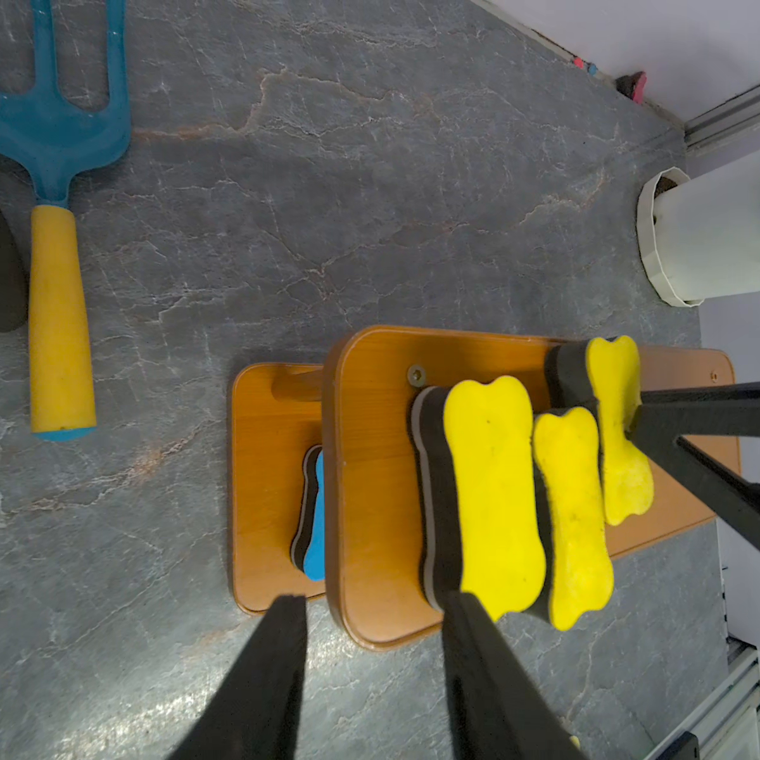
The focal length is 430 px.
What distance is the blue garden fork from the robot's fingertips in m? Digits only.
Answer:
0.243
